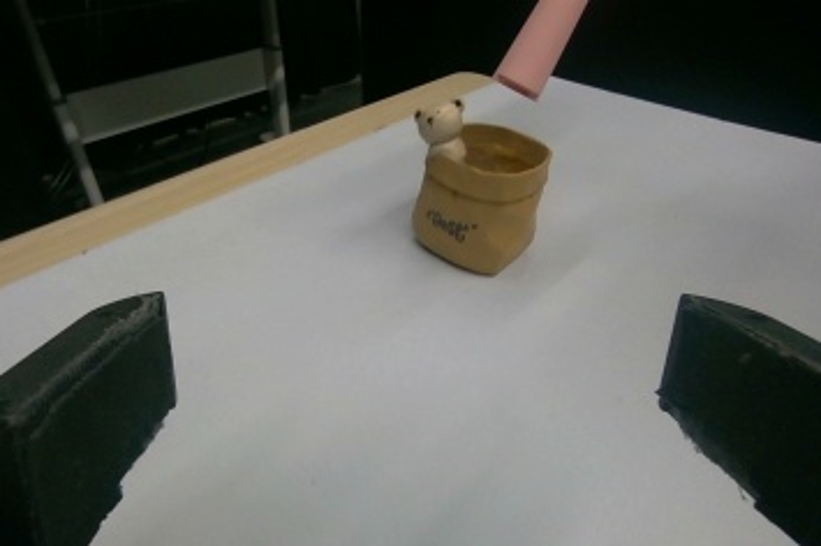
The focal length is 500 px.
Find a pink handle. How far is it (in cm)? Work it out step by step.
Location: (533, 54)
Opposite edges: (522, 29), (561, 51)
Size in pixels = √((561 - 522)² + (51 - 29)²) = 45 px
True size ≈ 2.5 cm
Depth = focal length · true size / size in pixels = 500 · 2.5 / 45 = 27.8 cm
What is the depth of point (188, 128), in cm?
215.1
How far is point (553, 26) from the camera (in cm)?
28.3
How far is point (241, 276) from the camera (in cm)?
34.3
